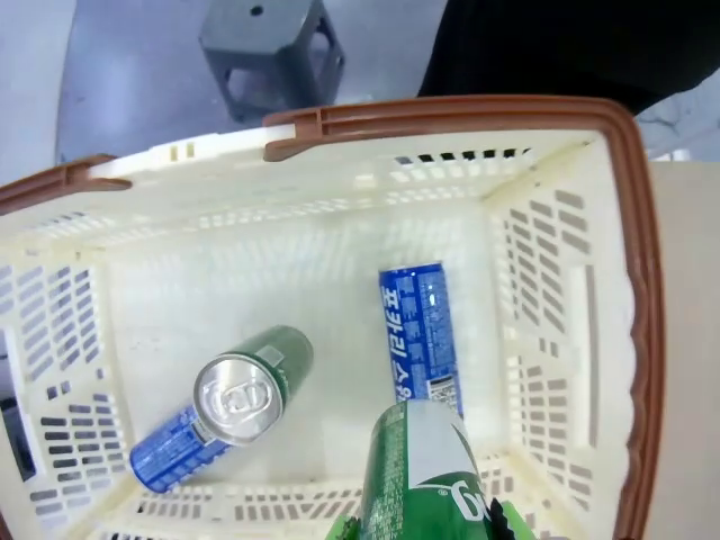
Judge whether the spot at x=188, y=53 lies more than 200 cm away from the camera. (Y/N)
N
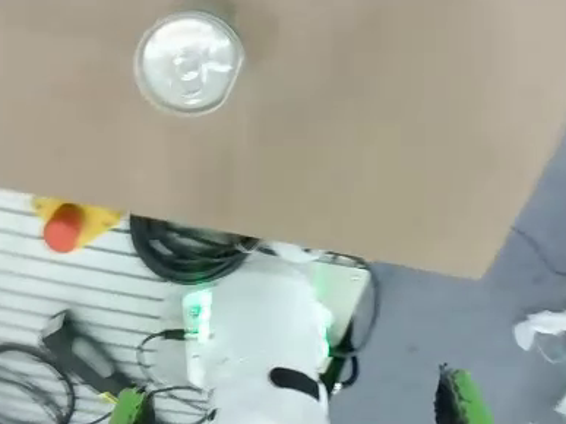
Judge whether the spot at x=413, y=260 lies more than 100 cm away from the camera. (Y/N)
N
